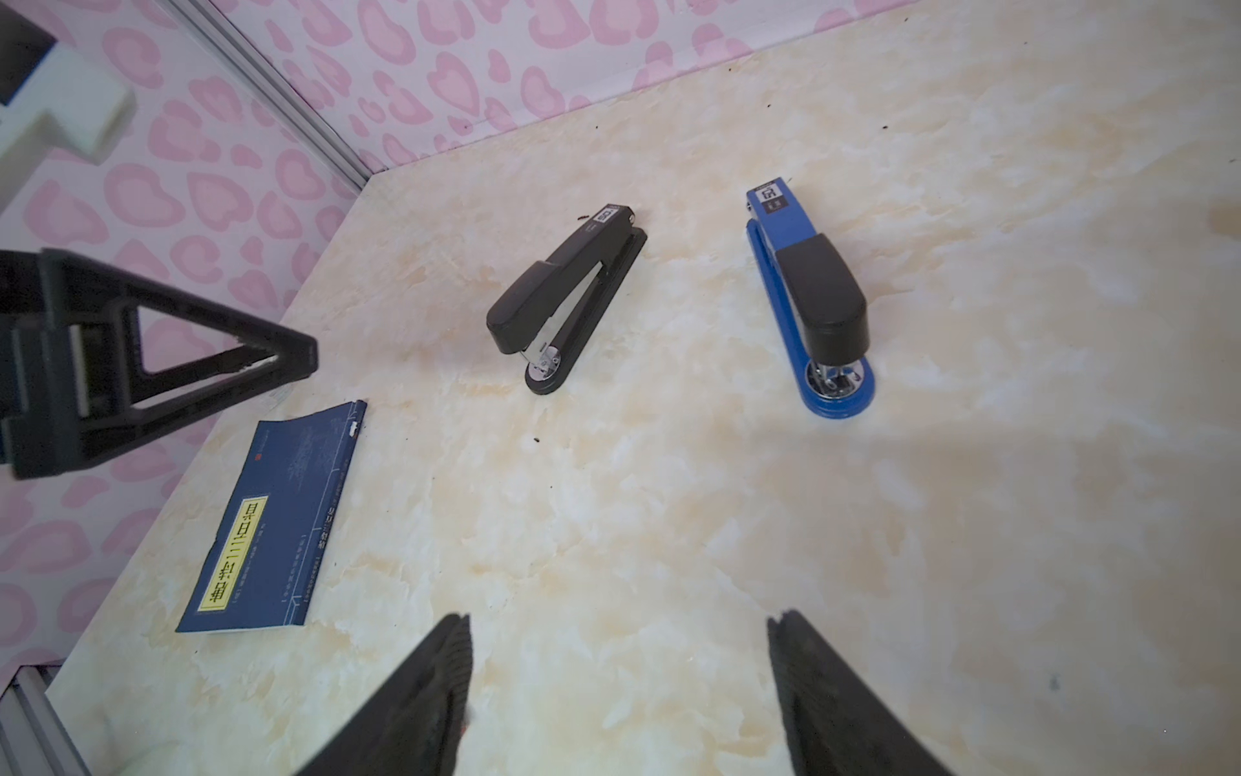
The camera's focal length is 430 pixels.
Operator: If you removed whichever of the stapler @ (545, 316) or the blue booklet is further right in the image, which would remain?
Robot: the blue booklet
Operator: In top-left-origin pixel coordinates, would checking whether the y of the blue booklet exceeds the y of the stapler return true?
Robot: yes
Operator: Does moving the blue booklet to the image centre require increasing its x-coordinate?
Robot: yes
